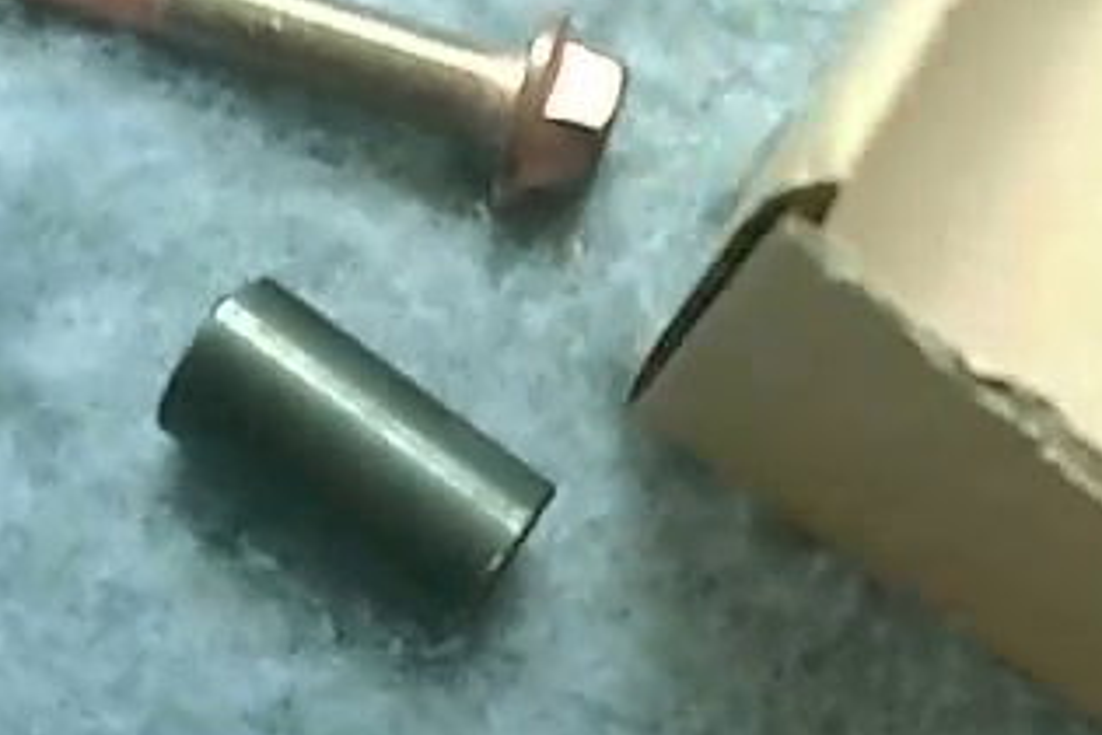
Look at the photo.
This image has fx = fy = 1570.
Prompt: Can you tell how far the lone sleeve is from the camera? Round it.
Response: about 5 inches

